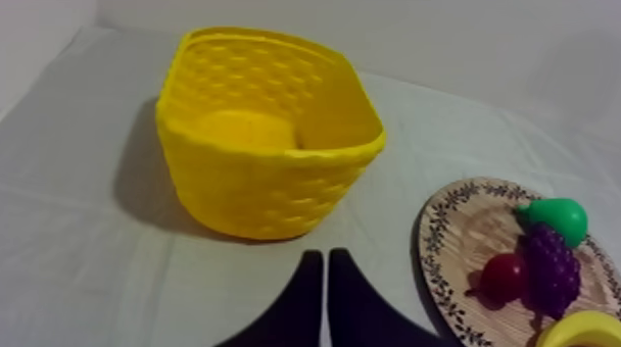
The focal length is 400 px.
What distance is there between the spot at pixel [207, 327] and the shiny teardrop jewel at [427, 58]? not in frame
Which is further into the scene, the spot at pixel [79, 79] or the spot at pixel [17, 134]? the spot at pixel [79, 79]
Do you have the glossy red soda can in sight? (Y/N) N
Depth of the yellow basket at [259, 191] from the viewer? approx. 296mm
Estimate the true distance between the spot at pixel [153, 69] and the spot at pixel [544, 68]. approx. 720mm
